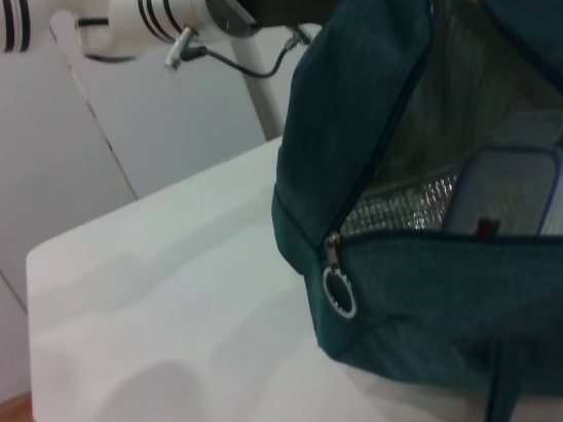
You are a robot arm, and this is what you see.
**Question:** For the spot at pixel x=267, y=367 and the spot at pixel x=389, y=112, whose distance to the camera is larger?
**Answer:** Probably the spot at pixel x=267, y=367.

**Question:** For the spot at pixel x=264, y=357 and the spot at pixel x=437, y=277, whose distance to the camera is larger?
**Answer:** Probably the spot at pixel x=264, y=357.

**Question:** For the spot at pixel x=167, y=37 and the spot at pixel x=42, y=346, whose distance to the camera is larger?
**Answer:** Probably the spot at pixel x=42, y=346.

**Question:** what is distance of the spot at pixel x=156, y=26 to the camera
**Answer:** I'd say 18.0 inches.

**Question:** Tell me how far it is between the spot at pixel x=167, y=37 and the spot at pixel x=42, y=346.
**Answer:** Roughly 12.9 inches in a straight line.

